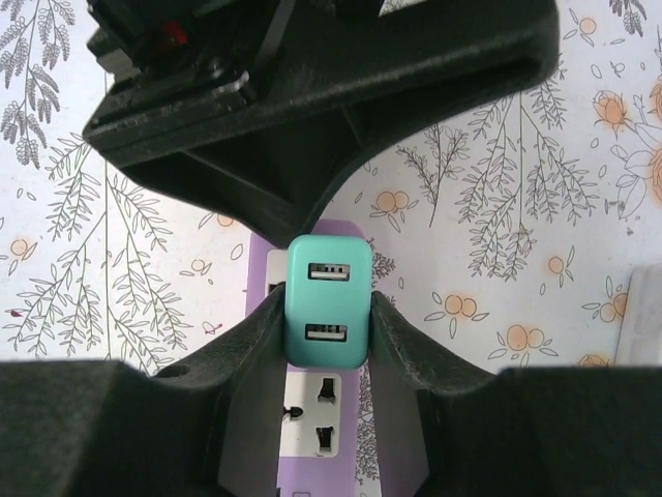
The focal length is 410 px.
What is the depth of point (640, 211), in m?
0.215
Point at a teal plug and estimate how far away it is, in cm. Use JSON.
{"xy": [329, 268], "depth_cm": 12.1}
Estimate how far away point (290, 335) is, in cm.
11.9
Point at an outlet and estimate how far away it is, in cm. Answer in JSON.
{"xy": [311, 434], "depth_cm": 16.2}
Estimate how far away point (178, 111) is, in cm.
8.3
